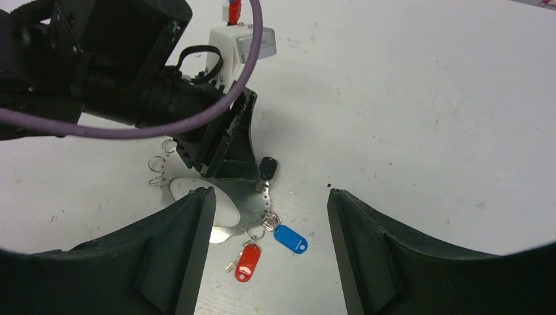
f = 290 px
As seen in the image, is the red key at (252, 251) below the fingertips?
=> yes
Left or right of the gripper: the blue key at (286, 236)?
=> right
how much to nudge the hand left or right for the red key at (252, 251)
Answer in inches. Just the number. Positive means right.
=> -1.1
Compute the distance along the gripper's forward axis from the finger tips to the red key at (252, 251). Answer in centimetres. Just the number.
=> 6.3
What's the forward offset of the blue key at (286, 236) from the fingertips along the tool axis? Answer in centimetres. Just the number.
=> 7.9
